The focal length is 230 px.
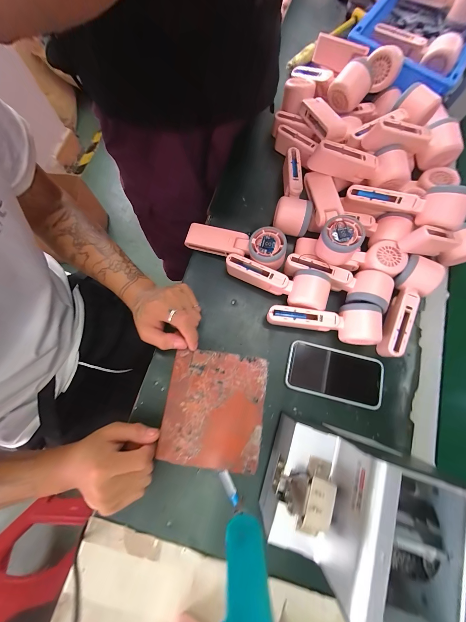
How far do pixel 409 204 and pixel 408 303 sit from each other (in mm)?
151

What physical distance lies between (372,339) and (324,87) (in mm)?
457

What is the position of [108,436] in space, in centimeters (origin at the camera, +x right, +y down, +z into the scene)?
(-16.2, 16.3, 30.7)

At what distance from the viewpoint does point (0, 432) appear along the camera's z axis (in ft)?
1.280

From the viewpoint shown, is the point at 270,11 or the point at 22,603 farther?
the point at 22,603

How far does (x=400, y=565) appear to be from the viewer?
24.4 centimetres

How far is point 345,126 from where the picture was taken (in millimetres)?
401

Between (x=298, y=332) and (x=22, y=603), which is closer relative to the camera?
(x=298, y=332)

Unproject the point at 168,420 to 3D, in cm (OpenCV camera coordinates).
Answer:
(-8.5, 14.3, 30.9)

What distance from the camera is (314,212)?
1.240 feet

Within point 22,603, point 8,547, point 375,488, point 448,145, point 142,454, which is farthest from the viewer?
point 8,547

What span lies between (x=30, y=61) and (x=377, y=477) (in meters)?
1.748

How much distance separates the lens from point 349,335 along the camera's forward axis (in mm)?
346

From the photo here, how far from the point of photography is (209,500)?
0.325 m

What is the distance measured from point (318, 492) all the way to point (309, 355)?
6.95 inches

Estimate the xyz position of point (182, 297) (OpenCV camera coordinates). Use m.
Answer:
(-0.074, -0.020, 0.343)

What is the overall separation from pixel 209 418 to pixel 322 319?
21.2 centimetres

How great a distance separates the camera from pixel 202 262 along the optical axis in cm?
40.7

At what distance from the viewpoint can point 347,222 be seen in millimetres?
342

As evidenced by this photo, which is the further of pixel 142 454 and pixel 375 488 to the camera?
pixel 142 454

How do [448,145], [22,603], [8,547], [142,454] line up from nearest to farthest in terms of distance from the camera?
1. [142,454]
2. [448,145]
3. [22,603]
4. [8,547]

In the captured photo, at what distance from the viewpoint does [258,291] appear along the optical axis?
1.289 feet

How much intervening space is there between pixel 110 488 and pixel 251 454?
0.555 ft
